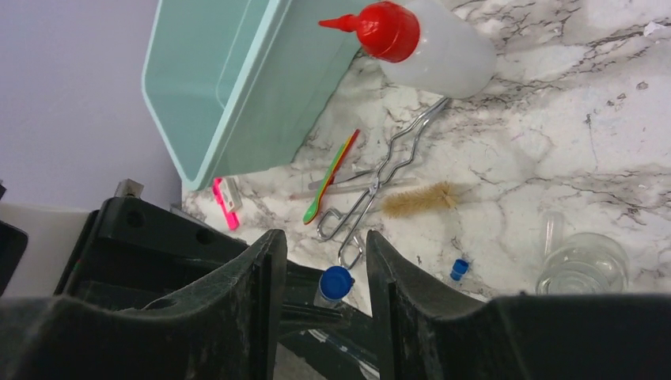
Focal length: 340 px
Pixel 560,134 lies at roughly 26.7 cm from the camera.
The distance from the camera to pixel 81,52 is 61.5 cm.
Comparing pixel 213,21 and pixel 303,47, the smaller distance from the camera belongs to pixel 303,47.
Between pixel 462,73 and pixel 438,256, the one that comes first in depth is pixel 462,73.
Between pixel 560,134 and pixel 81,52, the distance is 75.6 cm.
